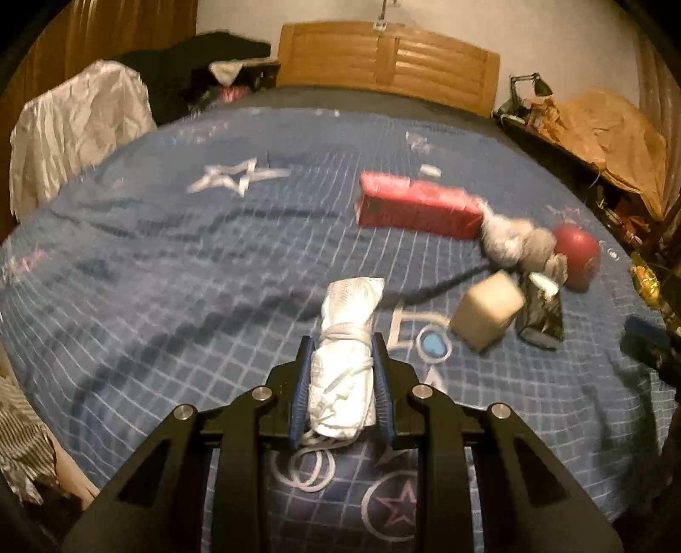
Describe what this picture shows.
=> A gripper holds a rolled white item over a bed with a blue patterned cover, with several small objects lying nearby.
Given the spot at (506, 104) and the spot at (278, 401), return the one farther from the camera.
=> the spot at (506, 104)
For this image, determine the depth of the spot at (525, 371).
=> about 14.9 centimetres
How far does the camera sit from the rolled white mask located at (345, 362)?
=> about 10.3 centimetres
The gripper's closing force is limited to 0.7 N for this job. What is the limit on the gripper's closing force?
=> The closing force is limited to 0.7 N.
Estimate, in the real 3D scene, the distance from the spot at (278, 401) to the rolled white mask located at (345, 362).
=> about 3.6 centimetres
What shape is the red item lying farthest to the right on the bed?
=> Round, like a ball
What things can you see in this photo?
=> There is a bed with a wooden headboard, a rolled white item, a red box, a pale block, a red ball, a small dark packet, fuzzy pale items and a desk lamp.
